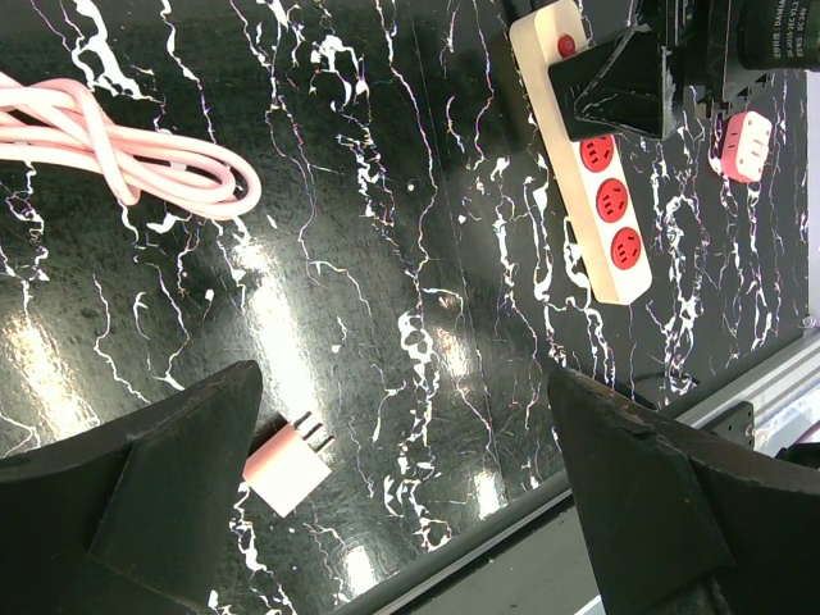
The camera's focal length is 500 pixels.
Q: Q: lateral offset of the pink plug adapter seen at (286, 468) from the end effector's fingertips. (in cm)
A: The lateral shift required before the jaws line up with the pink plug adapter seen at (286, 468) is 8 cm to the left.
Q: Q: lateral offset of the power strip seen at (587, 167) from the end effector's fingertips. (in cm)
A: The lateral shift required before the jaws line up with the power strip seen at (587, 167) is 14 cm to the right.
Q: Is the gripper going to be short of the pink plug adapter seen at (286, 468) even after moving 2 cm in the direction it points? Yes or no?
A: yes
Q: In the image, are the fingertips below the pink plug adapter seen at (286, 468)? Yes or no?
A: No.
